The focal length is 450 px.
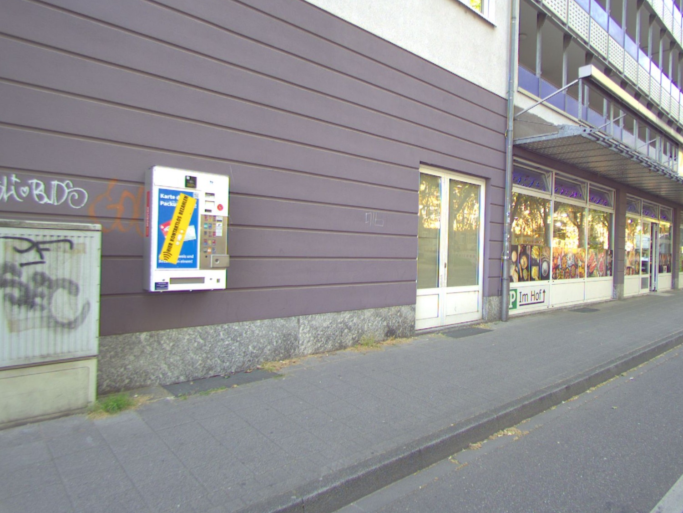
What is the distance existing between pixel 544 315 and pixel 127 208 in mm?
7471

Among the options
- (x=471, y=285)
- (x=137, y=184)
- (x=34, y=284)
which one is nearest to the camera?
(x=34, y=284)

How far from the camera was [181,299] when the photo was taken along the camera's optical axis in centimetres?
429

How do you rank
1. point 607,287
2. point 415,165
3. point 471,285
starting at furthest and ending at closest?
point 607,287 > point 471,285 > point 415,165

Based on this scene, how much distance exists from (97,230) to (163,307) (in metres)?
0.86

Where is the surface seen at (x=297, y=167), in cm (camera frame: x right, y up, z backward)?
(-49, 96, -509)

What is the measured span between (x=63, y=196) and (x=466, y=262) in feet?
19.1

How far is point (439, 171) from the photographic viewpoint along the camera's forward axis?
696cm

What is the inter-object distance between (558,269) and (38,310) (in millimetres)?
9539

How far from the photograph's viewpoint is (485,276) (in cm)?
787

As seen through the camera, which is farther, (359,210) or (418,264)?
(418,264)

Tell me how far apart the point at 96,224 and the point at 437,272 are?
4813mm

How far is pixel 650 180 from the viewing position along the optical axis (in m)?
11.9

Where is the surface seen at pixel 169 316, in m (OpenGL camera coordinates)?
(-1.56, -0.53, -4.22)

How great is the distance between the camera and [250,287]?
4.76 m

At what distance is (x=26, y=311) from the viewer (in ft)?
10.7

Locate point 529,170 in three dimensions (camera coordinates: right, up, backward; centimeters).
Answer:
(426, 188, -996)

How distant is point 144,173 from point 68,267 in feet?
3.42

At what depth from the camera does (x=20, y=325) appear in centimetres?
326

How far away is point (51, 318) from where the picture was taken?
3371 mm

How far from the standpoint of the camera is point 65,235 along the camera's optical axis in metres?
3.41

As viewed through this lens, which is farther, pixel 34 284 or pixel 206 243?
pixel 206 243

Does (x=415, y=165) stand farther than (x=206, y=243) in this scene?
Yes
